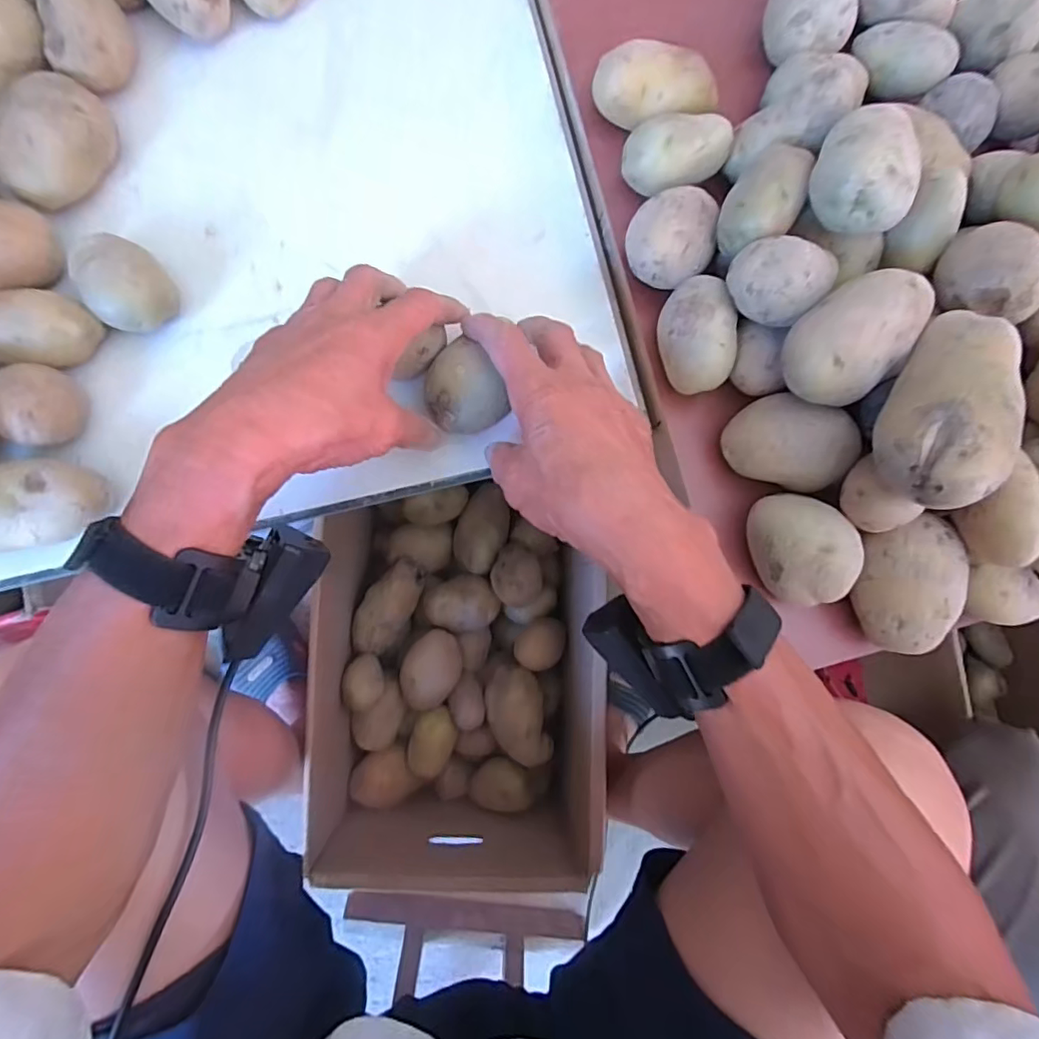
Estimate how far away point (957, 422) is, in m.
0.279
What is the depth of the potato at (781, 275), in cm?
34.4
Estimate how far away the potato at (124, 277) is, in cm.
36.6
